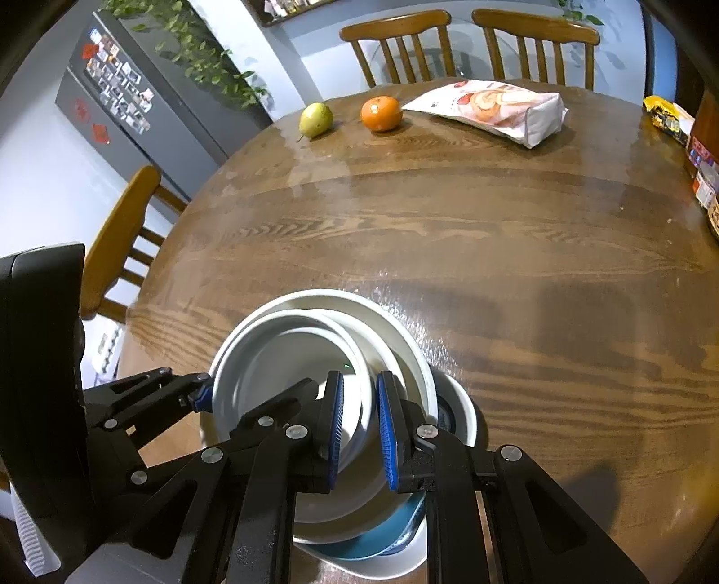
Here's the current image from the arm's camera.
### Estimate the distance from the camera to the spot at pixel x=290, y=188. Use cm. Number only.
35.1

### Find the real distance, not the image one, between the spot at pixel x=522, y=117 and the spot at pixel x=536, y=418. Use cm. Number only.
28.4

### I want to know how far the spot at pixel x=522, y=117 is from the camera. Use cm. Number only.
20.2

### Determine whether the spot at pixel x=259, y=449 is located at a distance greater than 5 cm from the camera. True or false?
True.

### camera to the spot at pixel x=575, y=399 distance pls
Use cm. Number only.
13.5

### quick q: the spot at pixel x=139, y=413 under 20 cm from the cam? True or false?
True.

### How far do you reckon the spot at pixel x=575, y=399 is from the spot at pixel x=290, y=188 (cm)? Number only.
39.2

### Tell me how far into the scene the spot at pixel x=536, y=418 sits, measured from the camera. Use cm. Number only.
14.2

